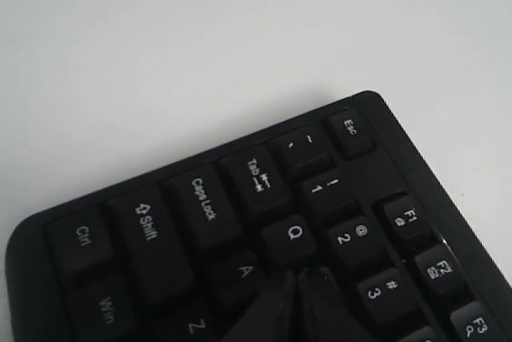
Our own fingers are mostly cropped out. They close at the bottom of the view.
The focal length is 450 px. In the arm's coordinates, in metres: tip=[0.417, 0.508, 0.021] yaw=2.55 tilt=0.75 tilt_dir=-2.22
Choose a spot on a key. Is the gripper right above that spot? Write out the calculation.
Key: at (246, 271)
Where the gripper would land: (288, 336)
Error right in the image ≈ -0.014 m
Error up in the image ≈ 0.017 m
Image right, in the arm's axes = (cos(yaw), sin(yaw)) = (cos(2.55), sin(2.55)) = (-0.830, 0.558)
Image up, in the arm's axes = (-sin(yaw), cos(yaw)) = (-0.558, -0.830)
Move = error right · image right + error up · image up = -0.014 · (-0.830, 0.558) + 0.017 · (-0.558, -0.830) = (0.002, -0.022) m
New position = tip + move = (0.417, 0.508) + (0.002, -0.022) = (0.419, 0.486) m
Length of the move = √(0.002² + (-0.022)²) = 0.022 m
Lined up (within 0.02 m)? 0.022 ≥ 0.02, so no
